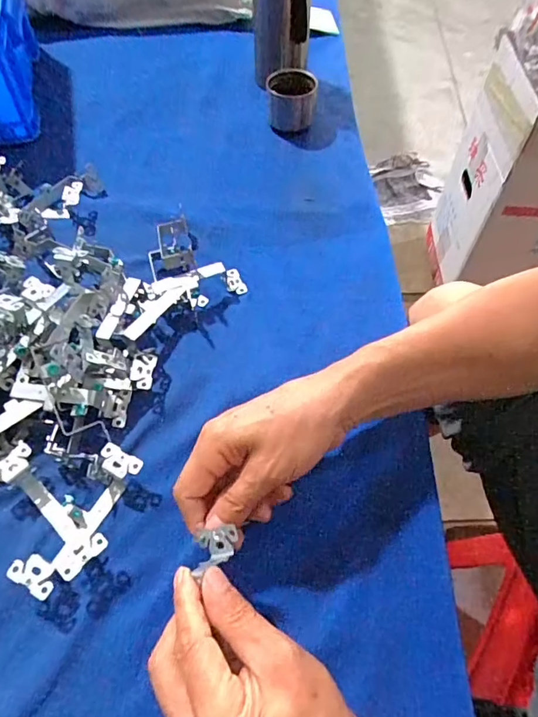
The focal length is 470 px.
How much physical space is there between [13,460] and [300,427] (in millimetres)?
218

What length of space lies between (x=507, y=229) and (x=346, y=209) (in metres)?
0.580

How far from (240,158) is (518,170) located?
21.36 inches

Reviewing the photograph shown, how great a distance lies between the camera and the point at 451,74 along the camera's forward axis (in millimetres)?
1952

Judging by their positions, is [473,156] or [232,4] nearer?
[232,4]

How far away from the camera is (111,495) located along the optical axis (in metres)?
0.363

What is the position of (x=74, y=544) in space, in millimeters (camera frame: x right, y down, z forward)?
(-142, 136, 342)

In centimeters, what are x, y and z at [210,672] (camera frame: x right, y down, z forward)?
(-2.9, 15.9, 23.7)

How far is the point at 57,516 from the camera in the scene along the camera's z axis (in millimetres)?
353

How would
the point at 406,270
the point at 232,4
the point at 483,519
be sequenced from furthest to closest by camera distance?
the point at 406,270 → the point at 483,519 → the point at 232,4

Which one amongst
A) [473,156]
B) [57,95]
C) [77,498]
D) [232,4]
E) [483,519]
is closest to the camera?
[77,498]

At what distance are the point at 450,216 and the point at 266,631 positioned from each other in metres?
1.080

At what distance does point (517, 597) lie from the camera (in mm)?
549

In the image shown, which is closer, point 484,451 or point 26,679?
point 26,679

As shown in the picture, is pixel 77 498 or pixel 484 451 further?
pixel 484 451

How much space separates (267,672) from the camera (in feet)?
0.796

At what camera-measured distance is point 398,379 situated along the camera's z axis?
1.091 ft

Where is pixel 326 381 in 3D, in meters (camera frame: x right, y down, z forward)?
(0.039, 0.016, 0.319)

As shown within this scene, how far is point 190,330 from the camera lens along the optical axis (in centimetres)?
44.2

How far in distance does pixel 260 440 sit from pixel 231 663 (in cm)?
12.2

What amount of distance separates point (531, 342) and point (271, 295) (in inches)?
9.11

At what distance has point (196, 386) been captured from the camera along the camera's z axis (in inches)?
16.31

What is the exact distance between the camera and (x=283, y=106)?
0.565 m
